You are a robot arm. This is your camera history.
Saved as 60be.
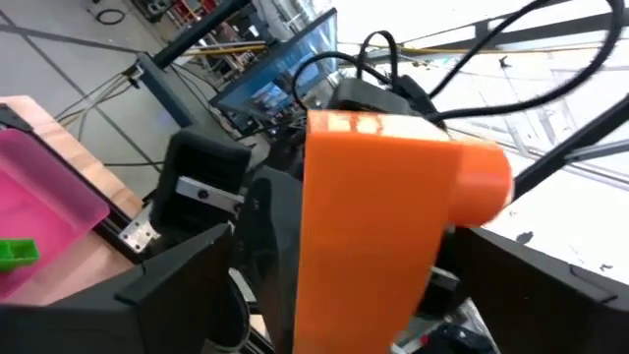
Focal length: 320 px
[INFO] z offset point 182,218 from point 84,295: 13 cm.
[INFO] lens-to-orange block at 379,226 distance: 9 cm.
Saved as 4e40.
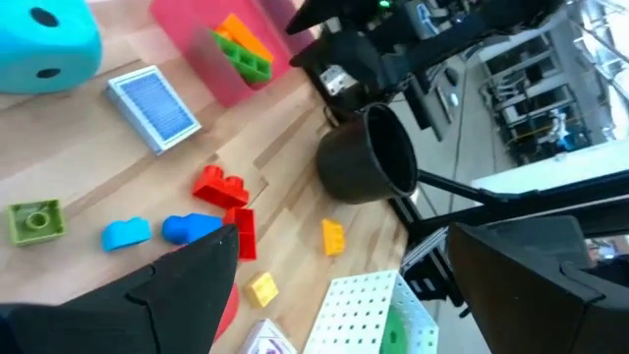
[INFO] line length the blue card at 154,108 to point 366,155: 30 cm.
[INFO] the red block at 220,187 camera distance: 38 cm.
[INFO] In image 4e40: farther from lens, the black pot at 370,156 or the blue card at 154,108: The black pot.
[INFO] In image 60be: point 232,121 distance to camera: 122 cm.
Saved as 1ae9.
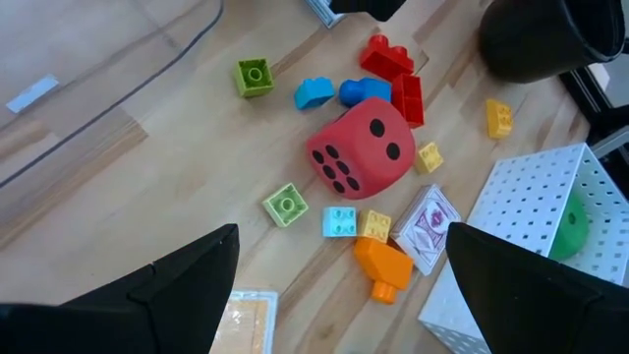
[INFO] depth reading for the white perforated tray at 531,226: 36 cm.
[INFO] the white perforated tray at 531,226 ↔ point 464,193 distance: 11 cm.
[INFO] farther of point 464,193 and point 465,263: Point 464,193.
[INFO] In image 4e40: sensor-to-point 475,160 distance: 479 cm.
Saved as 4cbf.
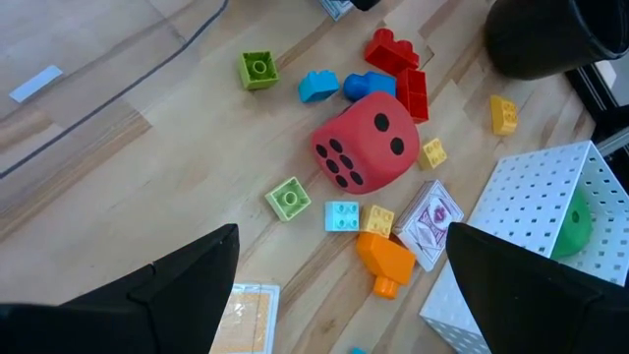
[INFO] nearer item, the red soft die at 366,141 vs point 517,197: The red soft die at 366,141.
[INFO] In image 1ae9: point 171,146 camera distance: 30 cm.
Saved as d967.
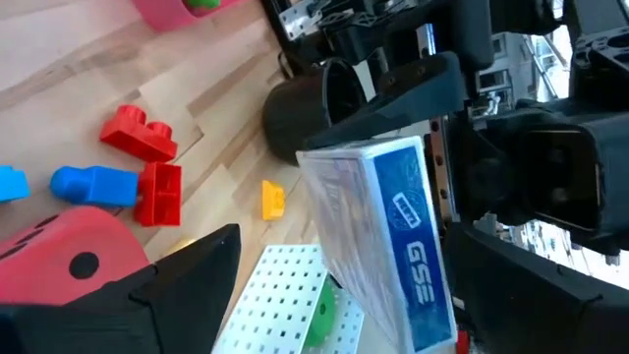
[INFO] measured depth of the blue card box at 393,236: 9 cm.
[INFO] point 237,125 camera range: 47 cm.
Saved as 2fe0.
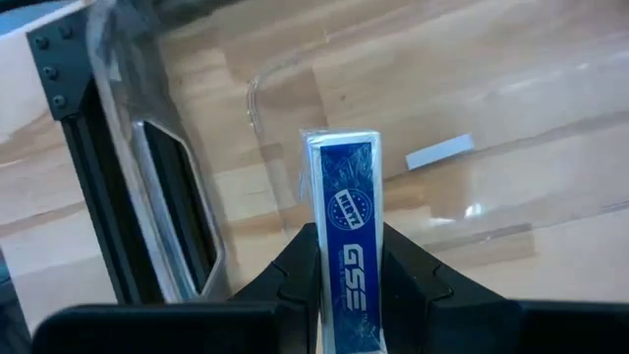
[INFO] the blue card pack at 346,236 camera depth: 8 cm.
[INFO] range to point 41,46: 21 cm.
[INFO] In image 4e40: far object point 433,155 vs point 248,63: Point 433,155.
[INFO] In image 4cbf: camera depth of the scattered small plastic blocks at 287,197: 32 cm.
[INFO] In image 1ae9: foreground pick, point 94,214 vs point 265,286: Point 94,214.
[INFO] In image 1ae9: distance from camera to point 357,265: 36 cm.
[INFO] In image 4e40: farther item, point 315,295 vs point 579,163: Point 579,163.
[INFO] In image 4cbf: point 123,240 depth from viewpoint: 27 cm.
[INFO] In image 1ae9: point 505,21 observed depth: 47 cm.
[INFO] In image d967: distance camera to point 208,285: 8 cm.
